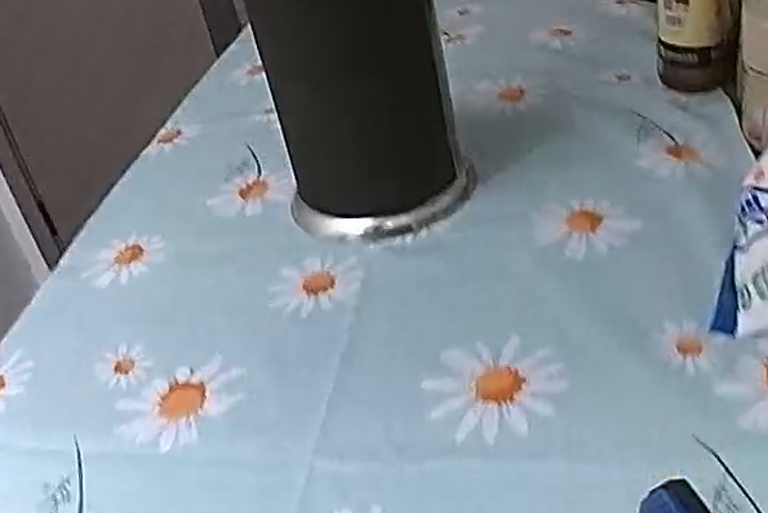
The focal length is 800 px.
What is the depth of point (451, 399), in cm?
35.0
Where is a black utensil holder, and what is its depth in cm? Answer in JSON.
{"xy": [360, 89], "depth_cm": 42.3}
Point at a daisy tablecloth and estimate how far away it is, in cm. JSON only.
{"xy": [451, 451], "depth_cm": 32.6}
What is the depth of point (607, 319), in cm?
36.3
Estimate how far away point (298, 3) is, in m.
0.396
